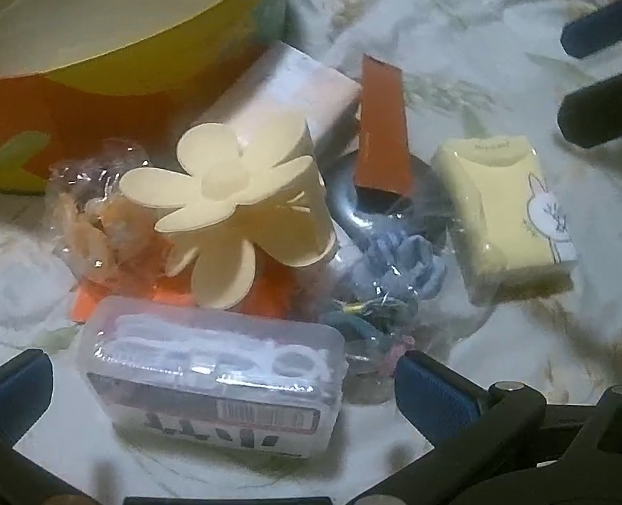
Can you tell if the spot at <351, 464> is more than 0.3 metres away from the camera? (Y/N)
N
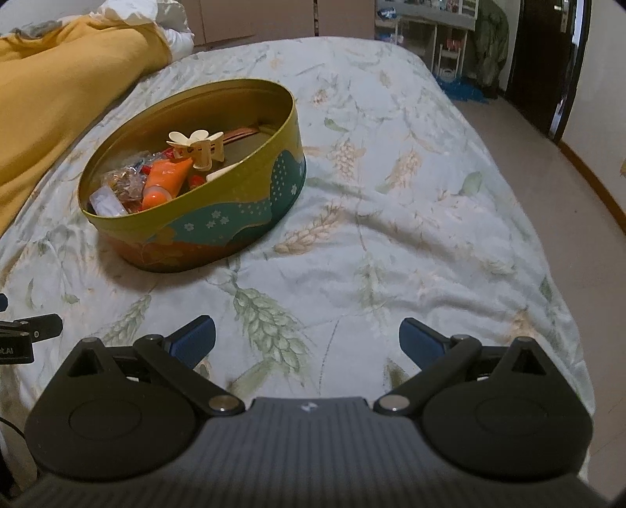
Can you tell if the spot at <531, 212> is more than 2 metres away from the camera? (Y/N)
N
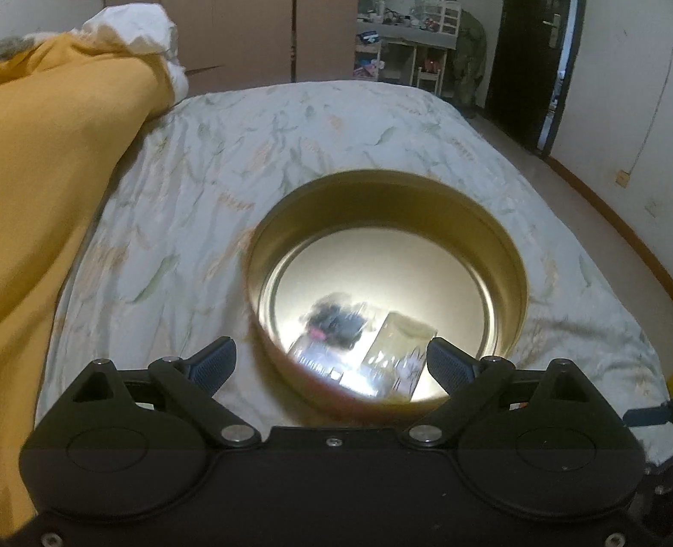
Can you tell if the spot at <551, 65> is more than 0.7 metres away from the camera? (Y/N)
Y
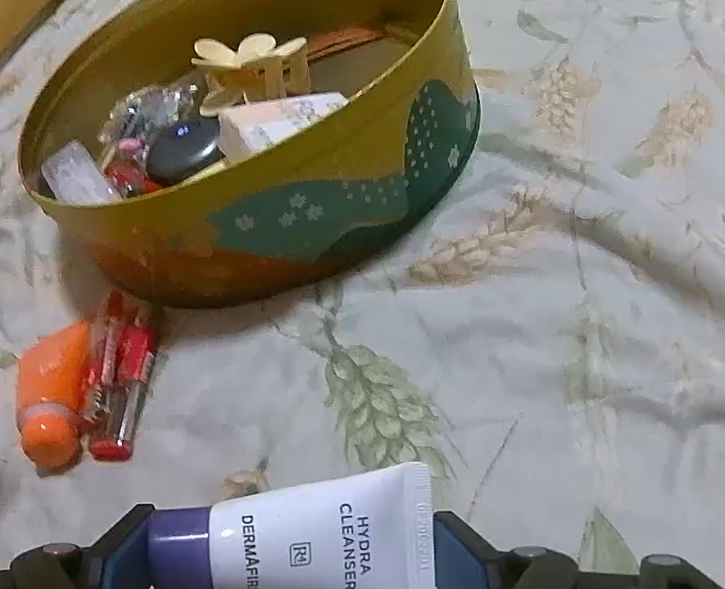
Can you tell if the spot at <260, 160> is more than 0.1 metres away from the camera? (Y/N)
Y
